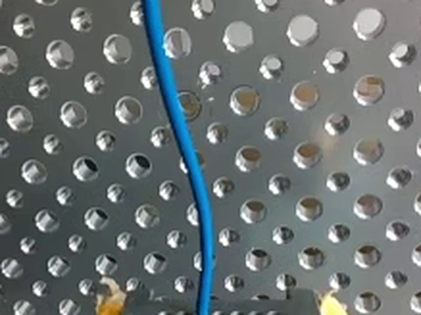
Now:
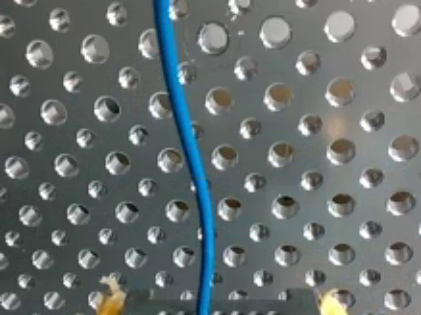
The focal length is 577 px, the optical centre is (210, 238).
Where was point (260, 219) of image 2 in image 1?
[235, 224]
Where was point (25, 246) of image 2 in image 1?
out of view
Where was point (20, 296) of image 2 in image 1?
out of view
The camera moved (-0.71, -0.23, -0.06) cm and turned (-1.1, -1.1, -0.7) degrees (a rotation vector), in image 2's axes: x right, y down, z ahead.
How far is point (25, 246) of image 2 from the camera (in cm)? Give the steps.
Same point in image 1: out of view, so can't triangulate
Depth by eye ≈ 23.6 cm
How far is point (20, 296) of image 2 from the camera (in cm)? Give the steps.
Same point in image 1: out of view, so can't triangulate
Depth by eye ≈ 24.9 cm
